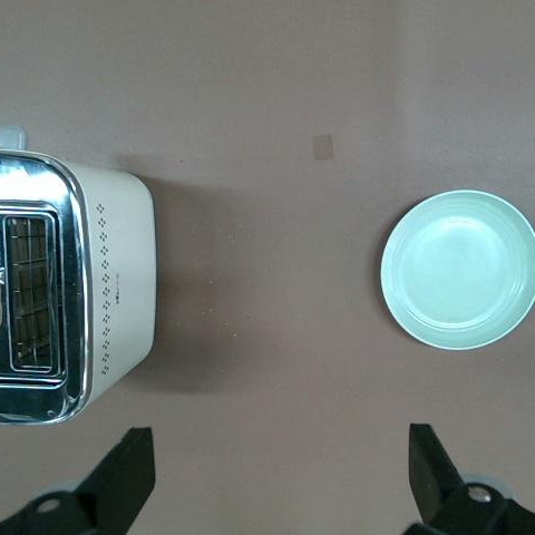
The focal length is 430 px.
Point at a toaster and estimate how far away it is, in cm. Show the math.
Position in the image: (66, 227)
Edge pixels: (53, 157), (53, 422)
Size in the image = 422 - 157 = 265 px
Real size ≈ 23.8 cm
Depth = focal length · real size / size in the image = 430 · 23.8 / 265 = 38.6 cm
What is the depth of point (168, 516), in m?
0.604
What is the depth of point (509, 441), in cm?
58.1
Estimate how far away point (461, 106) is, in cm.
52.7
